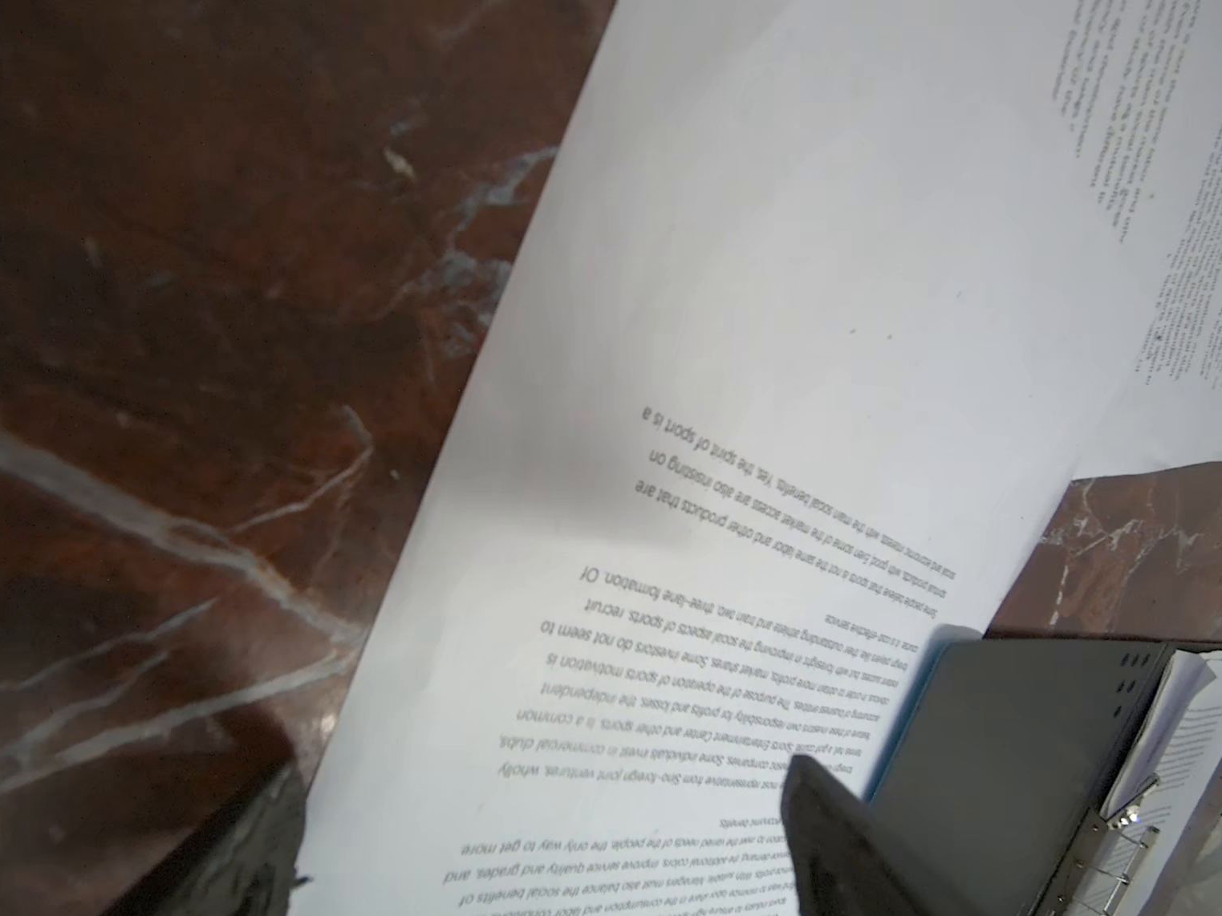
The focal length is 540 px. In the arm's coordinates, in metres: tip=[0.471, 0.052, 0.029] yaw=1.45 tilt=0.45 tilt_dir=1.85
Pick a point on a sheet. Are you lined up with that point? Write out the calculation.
Sheet: at (808, 355)
Going straight down, the gripper lands at: (497, 718)
Offset right in the picture ≈ 0.074 m
Offset up in the picture ≈ 0.066 m
Picture right, in the arm's axes = (cos(yaw), sin(yaw)) = (cos(1.45), sin(1.45)) = (0.121, 0.993)
Picture up, in the arm's axes = (-sin(yaw), cos(yaw)) = (-0.993, 0.121)
Move = offset right × picture right + offset up × picture up = 0.074 × (0.121, 0.993) + 0.066 × (-0.993, 0.121) = (-0.057, 0.081) m
Goal = tip + move = (0.471, 0.052) + (-0.057, 0.081) = (0.414, 0.133) m
Distance to move = √((-0.057)² + 0.081²) = 0.099 m
Lined up (within 0.02 m)? 0.099 ≥ 0.02, so no
